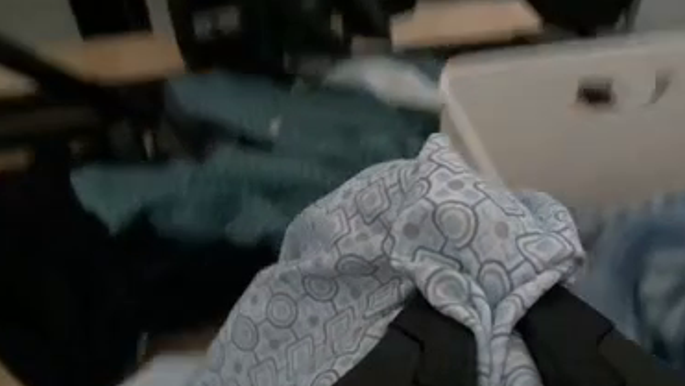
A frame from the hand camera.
[request] camera to the spot at pixel (311,10) distance pls
(Unit: m) Round it. Just the number.
[reply] 0.42
[request] Check: the spot at pixel (608,120) nearer than 0.3 m to camera?
[reply] No.
[request] Tell me if the spot at pixel (205,150) is nearer to the camera than 0.27 m.
[reply] No.
[request] Is the spot at pixel (471,43) less than 0.3 m from the camera?
[reply] No.
[request] Is the spot at pixel (65,185) less than 0.94 m away from where the picture was taken?
[reply] Yes.
[request] I want to know how far the spot at pixel (423,196) is from the camera. (Unit: m) Round it. Just the number.
[reply] 0.10
[request] What is the depth value of the spot at pixel (305,132) (m)? Round it. Just the number.
[reply] 0.51
